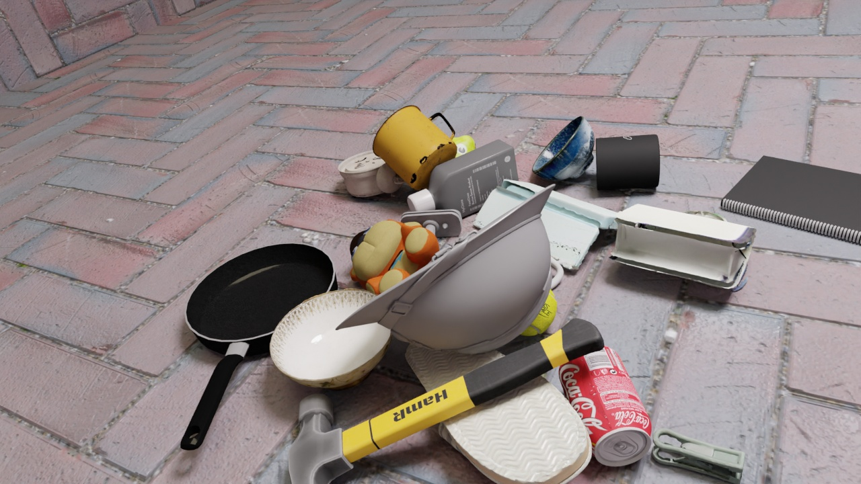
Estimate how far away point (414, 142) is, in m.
0.92
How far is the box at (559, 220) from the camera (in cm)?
87.3
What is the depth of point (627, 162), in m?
0.90
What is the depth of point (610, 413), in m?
0.55
